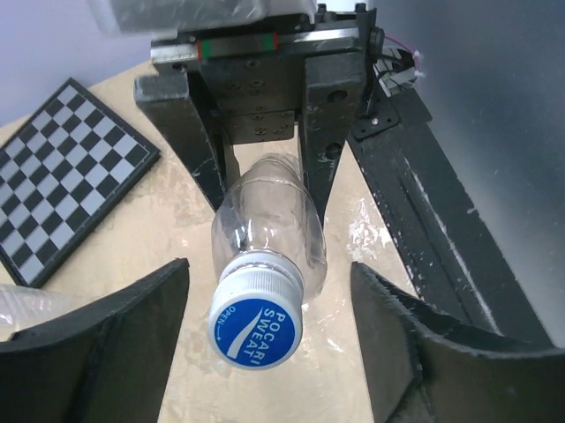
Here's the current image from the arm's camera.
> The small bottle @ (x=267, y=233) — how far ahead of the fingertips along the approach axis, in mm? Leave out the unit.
7
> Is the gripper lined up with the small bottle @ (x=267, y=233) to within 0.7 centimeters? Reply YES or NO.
NO
